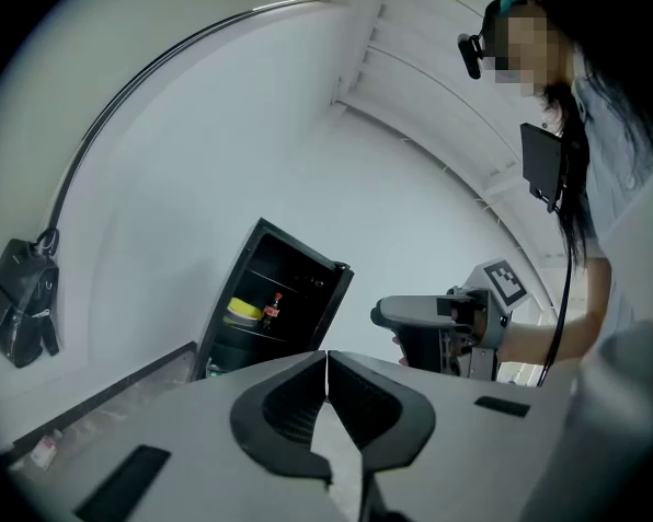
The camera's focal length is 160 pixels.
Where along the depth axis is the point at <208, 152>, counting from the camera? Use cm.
about 52.4 centimeters
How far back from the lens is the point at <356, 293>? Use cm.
about 129.4 centimeters
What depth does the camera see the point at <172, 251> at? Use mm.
about 579 millimeters
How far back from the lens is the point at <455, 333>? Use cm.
about 14.6 centimeters
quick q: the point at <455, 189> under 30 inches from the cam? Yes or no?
no
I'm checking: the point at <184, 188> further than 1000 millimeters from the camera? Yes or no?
no
